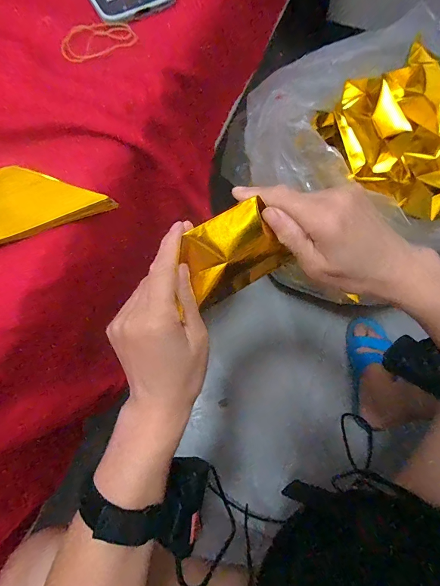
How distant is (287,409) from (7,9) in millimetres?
733

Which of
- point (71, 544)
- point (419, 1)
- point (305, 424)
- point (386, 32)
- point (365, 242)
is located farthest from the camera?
point (386, 32)

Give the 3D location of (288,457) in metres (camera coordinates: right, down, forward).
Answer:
(0.139, 0.334, 0.700)

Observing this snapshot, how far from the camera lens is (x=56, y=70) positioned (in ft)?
0.95

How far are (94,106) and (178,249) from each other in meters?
0.14

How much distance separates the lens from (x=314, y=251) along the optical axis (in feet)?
0.83

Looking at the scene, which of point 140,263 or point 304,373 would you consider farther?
point 304,373

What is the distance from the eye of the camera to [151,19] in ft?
1.02

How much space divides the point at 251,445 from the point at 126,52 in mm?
694

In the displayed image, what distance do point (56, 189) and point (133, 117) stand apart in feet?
0.29

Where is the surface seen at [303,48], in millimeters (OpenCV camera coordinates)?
(229, -673, 949)

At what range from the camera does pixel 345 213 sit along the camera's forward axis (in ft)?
0.79

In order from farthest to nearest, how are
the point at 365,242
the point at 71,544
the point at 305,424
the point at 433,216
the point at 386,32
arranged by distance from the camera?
the point at 386,32, the point at 305,424, the point at 433,216, the point at 71,544, the point at 365,242

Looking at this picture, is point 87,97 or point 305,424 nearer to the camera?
point 87,97

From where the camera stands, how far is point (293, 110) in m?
0.46

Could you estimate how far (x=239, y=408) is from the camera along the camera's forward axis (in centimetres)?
75.1

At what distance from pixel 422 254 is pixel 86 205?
0.26 m

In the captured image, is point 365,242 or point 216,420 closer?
point 365,242

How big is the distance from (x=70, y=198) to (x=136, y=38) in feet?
0.54

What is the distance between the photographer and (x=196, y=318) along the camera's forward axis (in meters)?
0.26

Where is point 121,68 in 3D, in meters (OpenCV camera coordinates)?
(-0.083, -0.188, 0.289)

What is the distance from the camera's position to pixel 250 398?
751mm

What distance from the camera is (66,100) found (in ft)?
0.93
